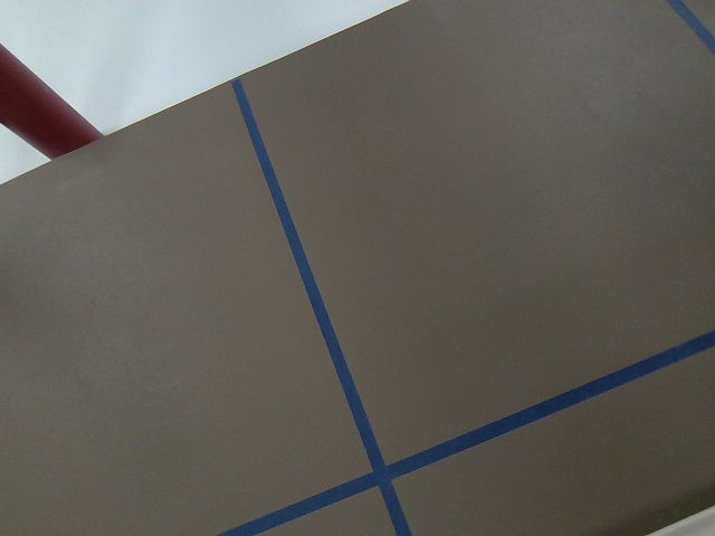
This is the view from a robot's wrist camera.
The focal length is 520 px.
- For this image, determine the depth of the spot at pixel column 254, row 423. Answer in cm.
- Maybe 40.5 cm.
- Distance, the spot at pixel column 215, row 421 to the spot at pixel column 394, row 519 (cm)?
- Around 15.7 cm, point to point.
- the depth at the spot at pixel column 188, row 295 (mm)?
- I'd say 450 mm.
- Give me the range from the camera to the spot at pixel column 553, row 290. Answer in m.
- Approximately 0.394 m.
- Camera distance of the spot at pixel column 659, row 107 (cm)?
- Its depth is about 42.4 cm.
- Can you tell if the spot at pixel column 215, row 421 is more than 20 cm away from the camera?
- Yes.
